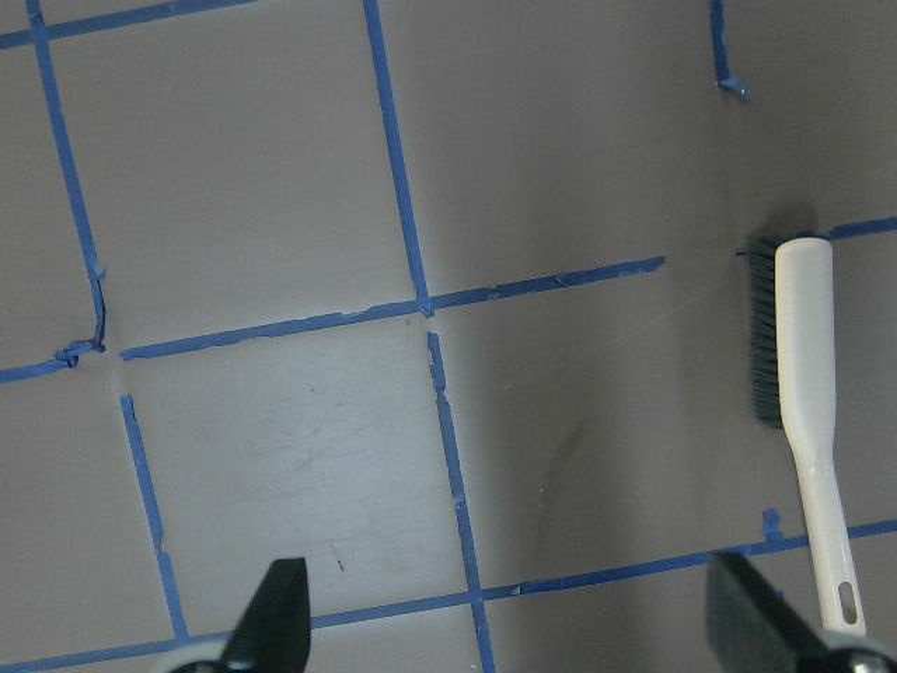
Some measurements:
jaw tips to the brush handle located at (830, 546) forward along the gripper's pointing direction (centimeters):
29.6
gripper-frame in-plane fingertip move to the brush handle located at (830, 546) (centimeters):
26.1 right and 12.5 down
